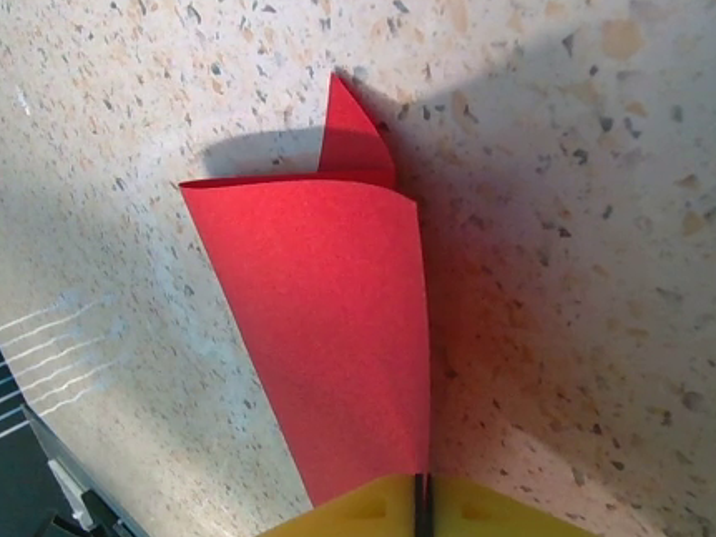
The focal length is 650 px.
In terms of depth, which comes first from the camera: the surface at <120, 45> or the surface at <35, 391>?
The surface at <120, 45>.
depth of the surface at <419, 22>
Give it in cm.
8.3 centimetres.
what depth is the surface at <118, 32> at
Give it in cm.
15.5 centimetres.
